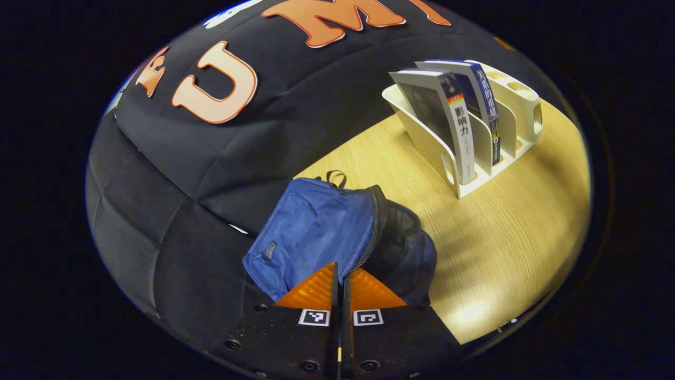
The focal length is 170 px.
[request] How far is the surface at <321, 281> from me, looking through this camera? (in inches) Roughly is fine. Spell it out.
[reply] Four inches.
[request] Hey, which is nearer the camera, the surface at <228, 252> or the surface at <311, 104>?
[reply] The surface at <311, 104>.
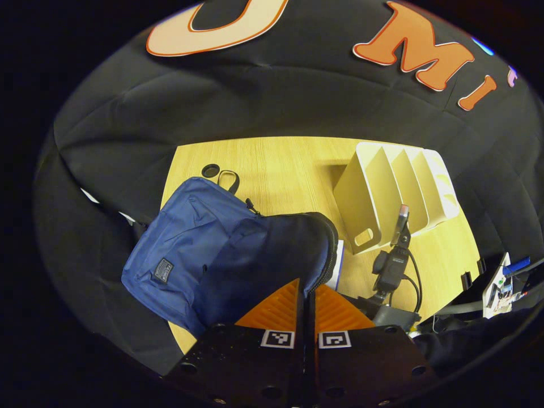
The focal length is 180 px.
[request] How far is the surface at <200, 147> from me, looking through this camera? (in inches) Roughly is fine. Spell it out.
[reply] Twenty-three inches.
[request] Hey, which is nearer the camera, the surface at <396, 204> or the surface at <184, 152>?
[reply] The surface at <396, 204>.
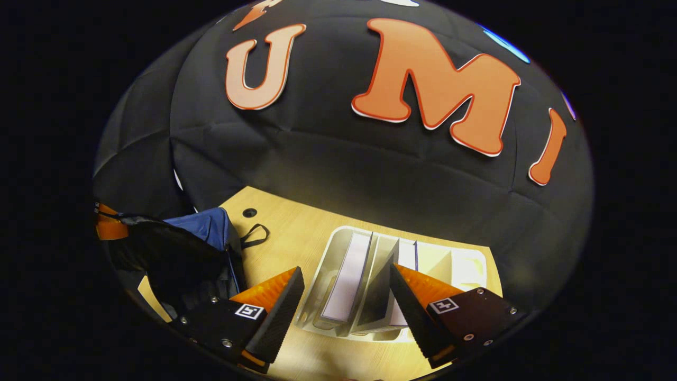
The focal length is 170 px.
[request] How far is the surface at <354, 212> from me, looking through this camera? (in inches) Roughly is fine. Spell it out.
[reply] Twenty-one inches.
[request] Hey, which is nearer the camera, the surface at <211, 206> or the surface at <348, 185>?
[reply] The surface at <348, 185>.
